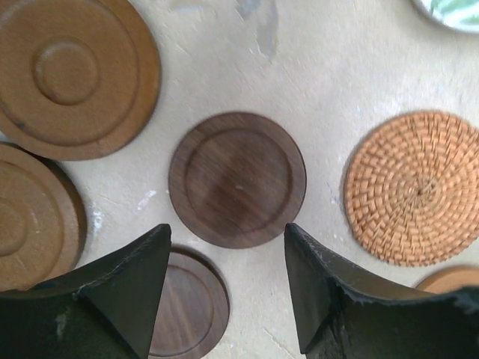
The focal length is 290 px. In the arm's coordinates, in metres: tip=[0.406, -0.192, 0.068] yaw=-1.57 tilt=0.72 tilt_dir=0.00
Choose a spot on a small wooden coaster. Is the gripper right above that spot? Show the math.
Small wooden coaster: at (42, 211)
Where the gripper would land: (230, 212)
Gap right in the image ≈ -0.119 m
Gap up in the image ≈ 0.003 m
Image right, in the arm's axes = (cos(yaw), sin(yaw)) = (cos(-1.57), sin(-1.57)) = (0.001, -1.000)
Image up, in the arm's axes = (-sin(yaw), cos(yaw)) = (1.000, 0.001)
Move = gap right × image right + gap up × image up = -0.119 × (0.001, -1.000) + 0.003 × (1.000, 0.001) = (0.003, 0.119) m
Goal = tip + move = (0.406, -0.192) + (0.003, 0.119) = (0.409, -0.073) m
Distance to move = √(0.003² + 0.119²) = 0.119 m
Lined up (within 0.02 m)? 0.119 ≥ 0.02, so no
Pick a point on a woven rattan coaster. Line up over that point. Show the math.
Woven rattan coaster: at (412, 186)
Where the gripper would land: (230, 212)
Gap right in the image ≈ 0.123 m
Gap up in the image ≈ 0.017 m
Image right, in the arm's axes = (cos(yaw), sin(yaw)) = (cos(-1.57), sin(-1.57)) = (0.001, -1.000)
Image up, in the arm's axes = (-sin(yaw), cos(yaw)) = (1.000, 0.001)
Move = gap right × image right + gap up × image up = 0.123 × (0.001, -1.000) + 0.017 × (1.000, 0.001) = (0.017, -0.123) m
Goal = tip + move = (0.406, -0.192) + (0.017, -0.123) = (0.423, -0.315) m
Distance to move = √(0.017² + (-0.123)²) = 0.124 m
Lined up before moving (within 0.02 m)? 0.124 ≥ 0.02, so no
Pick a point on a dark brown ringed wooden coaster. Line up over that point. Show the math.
Dark brown ringed wooden coaster: at (238, 171)
Where the gripper would land: (230, 212)
Gap right in the image ≈ 0.006 m
Gap up in the image ≈ 0.027 m
Image right, in the arm's axes = (cos(yaw), sin(yaw)) = (cos(-1.57), sin(-1.57)) = (0.001, -1.000)
Image up, in the arm's axes = (-sin(yaw), cos(yaw)) = (1.000, 0.001)
Move = gap right × image right + gap up × image up = 0.006 × (0.001, -1.000) + 0.027 × (1.000, 0.001) = (0.027, -0.006) m
Goal = tip + move = (0.406, -0.192) + (0.027, -0.006) = (0.433, -0.198) m
Distance to move = √(0.027² + (-0.006)²) = 0.028 m
Lined up before moving (within 0.02 m)? 0.028 ≥ 0.02, so no
